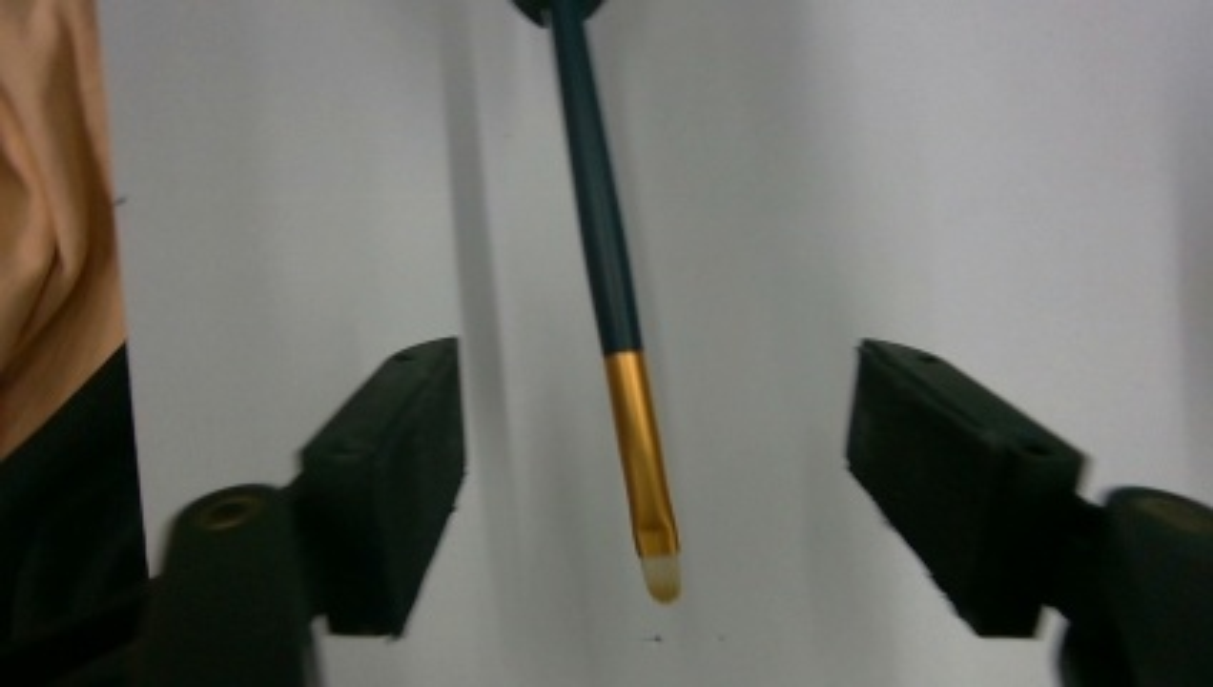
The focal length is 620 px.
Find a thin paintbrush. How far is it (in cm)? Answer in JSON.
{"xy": [630, 422], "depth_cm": 10.6}
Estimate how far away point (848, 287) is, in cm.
17.1
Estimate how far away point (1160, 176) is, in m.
0.19
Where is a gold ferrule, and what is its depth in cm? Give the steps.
Position in the image: (653, 530)
Edge pixels: (625, 352), (658, 552)
Size in pixels = sqrt((658 - 625)**2 + (552 - 352)**2) = 203 px
Actual size ~ 3.5 cm
Depth = focal length * actual size / size in pixels = 620 * 3.5 / 203 = 10.7 cm
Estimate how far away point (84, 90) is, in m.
0.17
